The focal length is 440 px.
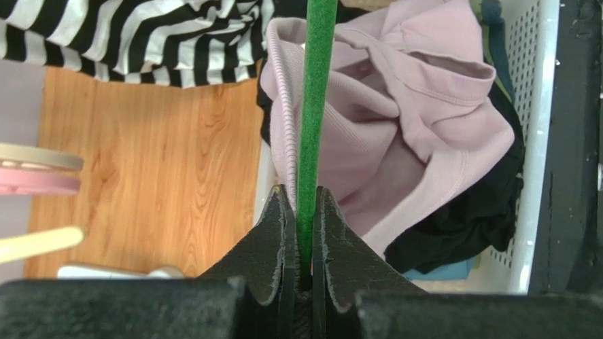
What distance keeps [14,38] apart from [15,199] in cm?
36.8

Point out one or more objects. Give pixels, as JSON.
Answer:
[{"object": "pink cloth", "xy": [399, 121]}, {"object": "green bar", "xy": [319, 49]}]

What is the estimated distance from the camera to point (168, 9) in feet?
1.606

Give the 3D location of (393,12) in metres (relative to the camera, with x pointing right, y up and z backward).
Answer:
(0.088, 0.150, -0.413)

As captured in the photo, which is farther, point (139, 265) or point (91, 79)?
point (91, 79)

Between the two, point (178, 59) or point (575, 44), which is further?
point (178, 59)

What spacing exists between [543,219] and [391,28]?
0.259 m

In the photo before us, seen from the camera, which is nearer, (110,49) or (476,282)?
(476,282)

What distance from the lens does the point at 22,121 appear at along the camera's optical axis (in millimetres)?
715

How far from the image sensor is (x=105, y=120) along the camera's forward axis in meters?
0.687

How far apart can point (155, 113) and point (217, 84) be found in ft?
0.367

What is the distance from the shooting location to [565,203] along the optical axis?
1.496 feet

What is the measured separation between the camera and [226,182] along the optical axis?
1.981ft

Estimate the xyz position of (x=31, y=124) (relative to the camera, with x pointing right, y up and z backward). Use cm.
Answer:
(-44.7, 7.5, -73.0)

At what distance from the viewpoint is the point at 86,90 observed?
2.309ft

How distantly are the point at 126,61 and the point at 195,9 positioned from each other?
101mm

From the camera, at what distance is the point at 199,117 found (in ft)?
2.047

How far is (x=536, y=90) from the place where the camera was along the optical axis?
1.251 feet
